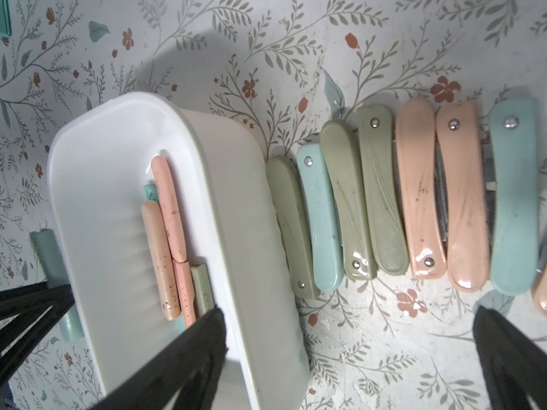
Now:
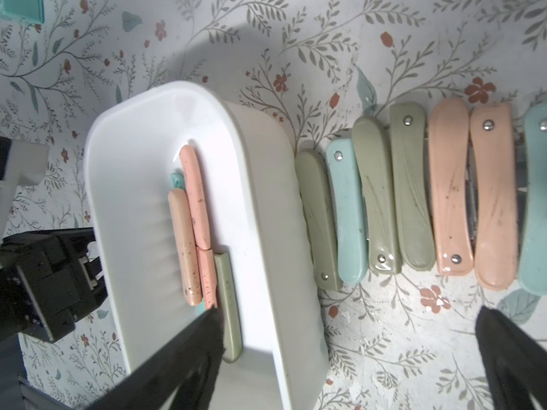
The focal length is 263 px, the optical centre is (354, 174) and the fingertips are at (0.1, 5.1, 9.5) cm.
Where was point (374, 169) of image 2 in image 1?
[344, 173]
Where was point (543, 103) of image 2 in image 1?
[507, 100]
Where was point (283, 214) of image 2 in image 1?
[253, 223]
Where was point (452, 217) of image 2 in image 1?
[423, 220]
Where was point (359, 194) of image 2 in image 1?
[330, 200]
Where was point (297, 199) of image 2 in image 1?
[269, 207]
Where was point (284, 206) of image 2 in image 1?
[255, 215]
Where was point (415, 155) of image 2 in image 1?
[383, 157]
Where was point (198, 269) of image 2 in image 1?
[175, 282]
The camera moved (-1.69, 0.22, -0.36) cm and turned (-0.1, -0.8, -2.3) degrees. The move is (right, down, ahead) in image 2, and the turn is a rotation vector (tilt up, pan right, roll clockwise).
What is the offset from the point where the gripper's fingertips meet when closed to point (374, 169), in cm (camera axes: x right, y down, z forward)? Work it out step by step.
Match in image 1: (344, 173)
Lens distortion: small
Without the rotation = (344, 173) rotated by (0.1, 0.8, 2.3) degrees = (348, 172)
Parallax in x = 348 - 374 = -26 px
Pixels from centre = 348 - 354 = -6 px
Depth = (focal length * move right - pixels from centre * move ahead) / parallax = (263 * (-1.69) - (-6) * (-0.36)) / (-26) = (-444.47 - 2.16) / (-26) = -446.63 / (-26) = 17.2 cm
Right of the camera = (x - centre x) * depth / focal length = (374 - 354) * 17.2 / 263 = 1.3 cm
Down from the camera = (y - centre y) * depth / focal length = (169 - 174) * 17.2 / 263 = -0.3 cm
From the fingertips = (right, down, depth) - fingertips = (1.3, -0.3, 17.2) - (0.1, 5.1, 9.5) = (1.2, -5.4, 7.7) cm
If I closed now, would that point be between the fingertips? no
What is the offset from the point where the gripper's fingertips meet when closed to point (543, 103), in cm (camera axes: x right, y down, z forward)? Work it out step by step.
Match in image 1: (507, 100)
Lens distortion: small
Without the rotation = (507, 100) rotated by (0.1, 0.8, 2.3) degrees = (515, 105)
Parallax in x = 515 - 543 = -28 px
Pixels from centre = 515 - 354 = 161 px
Depth = (focal length * move right - pixels from centre * move ahead) / parallax = (263 * (-1.69) - 161 * (-0.36)) / (-28) = (-444.47 - (-57.96)) / (-28) = -386.51 / (-28) = 13.8 cm
Right of the camera ≈ 10.0 cm
Down from the camera ≈ -3.5 cm
From the fingertips = (right, down, depth) - fingertips = (10.0, -3.5, 13.8) - (0.1, 5.1, 9.5) = (9.9, -8.6, 4.3) cm
If I closed now, would that point be between the fingertips? no
